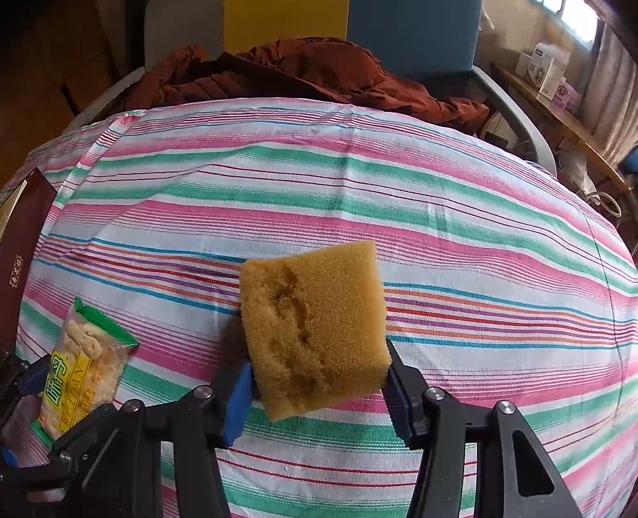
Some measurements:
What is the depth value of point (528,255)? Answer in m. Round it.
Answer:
0.15 metres
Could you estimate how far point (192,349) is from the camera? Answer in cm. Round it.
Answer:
12 centimetres
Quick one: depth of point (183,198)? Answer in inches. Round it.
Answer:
7 inches
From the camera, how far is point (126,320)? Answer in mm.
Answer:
122 millimetres
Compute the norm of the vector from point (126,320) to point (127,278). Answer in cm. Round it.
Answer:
3 centimetres
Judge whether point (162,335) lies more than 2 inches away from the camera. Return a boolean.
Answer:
true
